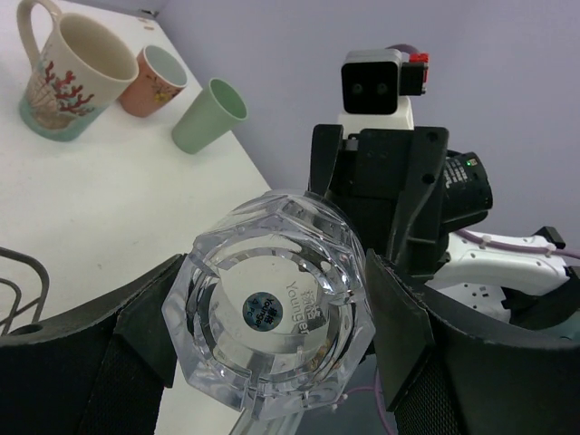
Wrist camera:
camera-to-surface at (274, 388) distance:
12 centimeters
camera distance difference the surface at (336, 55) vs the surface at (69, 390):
67 centimeters
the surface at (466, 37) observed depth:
64 centimeters
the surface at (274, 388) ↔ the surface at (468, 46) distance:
73 centimeters
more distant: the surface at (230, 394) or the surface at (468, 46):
The surface at (468, 46)
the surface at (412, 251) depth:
23 centimeters
